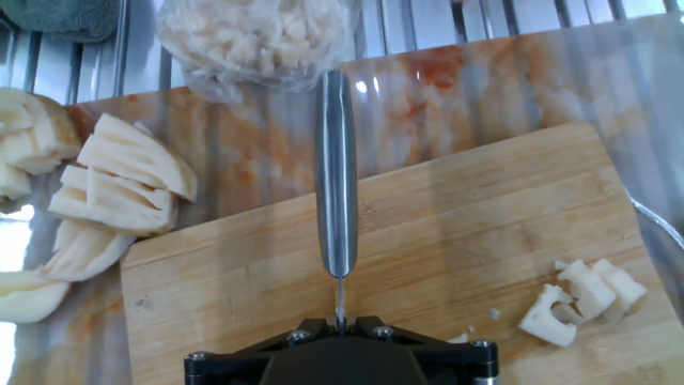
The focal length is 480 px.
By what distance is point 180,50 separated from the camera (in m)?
0.37

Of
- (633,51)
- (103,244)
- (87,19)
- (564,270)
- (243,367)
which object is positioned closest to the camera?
(243,367)

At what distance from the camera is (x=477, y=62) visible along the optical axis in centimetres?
37.3

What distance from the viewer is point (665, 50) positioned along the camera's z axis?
360 mm

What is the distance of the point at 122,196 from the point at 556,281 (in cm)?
28.4

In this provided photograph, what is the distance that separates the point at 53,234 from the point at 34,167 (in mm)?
55

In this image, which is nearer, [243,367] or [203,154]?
[243,367]

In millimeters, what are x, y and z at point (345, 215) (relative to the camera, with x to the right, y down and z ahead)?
(0, 6, 167)

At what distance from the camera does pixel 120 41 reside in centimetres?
41.7

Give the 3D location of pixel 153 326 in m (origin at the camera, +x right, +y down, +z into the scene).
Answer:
(-0.126, 0.083, 0.317)

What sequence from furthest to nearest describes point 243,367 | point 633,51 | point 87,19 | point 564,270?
point 87,19 → point 633,51 → point 564,270 → point 243,367

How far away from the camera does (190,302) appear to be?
1.048 feet

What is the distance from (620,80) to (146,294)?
1.210 feet

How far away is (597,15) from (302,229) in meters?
0.28

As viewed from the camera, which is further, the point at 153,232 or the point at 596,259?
the point at 153,232

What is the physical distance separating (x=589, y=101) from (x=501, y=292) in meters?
0.16

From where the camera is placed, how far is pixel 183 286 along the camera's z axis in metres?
0.32

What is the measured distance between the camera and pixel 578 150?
0.32 metres

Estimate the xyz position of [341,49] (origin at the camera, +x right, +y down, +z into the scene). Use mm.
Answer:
(-4, -118, 380)

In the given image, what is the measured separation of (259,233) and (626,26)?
12.53 inches

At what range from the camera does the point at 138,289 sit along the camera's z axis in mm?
325

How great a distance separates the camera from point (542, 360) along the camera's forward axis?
286 millimetres
